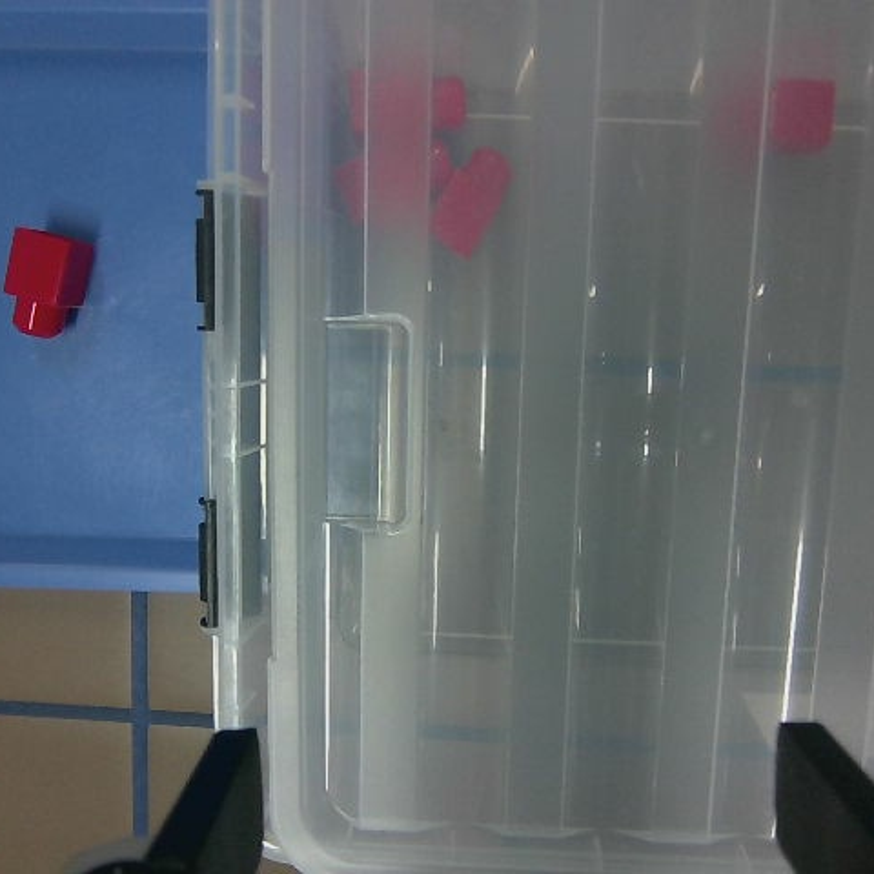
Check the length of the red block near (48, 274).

Around 5.7 cm.

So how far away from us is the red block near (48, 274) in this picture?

Around 46.1 cm.

